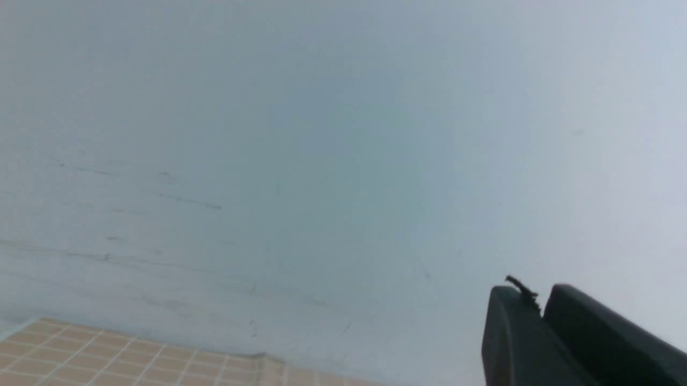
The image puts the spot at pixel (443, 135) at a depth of 62 cm.
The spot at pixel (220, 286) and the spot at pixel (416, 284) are 27 cm apart.
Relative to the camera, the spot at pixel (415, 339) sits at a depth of 69 cm.
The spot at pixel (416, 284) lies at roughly 67 cm from the camera.
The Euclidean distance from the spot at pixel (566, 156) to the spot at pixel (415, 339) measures 32 cm.
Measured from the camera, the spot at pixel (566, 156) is 64 cm away.
